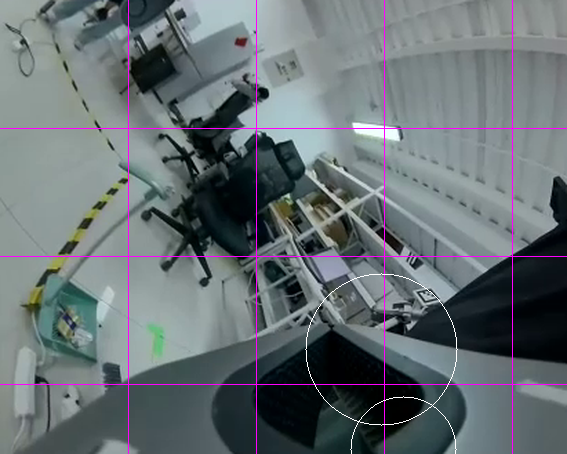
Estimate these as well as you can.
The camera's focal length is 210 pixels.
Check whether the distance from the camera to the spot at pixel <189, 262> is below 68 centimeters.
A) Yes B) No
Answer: B) No
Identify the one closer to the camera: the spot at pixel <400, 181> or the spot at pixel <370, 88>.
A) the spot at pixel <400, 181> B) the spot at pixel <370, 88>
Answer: B) the spot at pixel <370, 88>
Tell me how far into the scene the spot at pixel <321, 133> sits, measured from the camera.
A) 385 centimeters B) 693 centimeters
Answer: A) 385 centimeters
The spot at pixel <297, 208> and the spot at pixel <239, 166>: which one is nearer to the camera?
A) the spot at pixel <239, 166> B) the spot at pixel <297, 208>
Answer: A) the spot at pixel <239, 166>
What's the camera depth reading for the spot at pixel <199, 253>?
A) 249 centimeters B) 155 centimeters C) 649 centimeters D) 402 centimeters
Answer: B) 155 centimeters
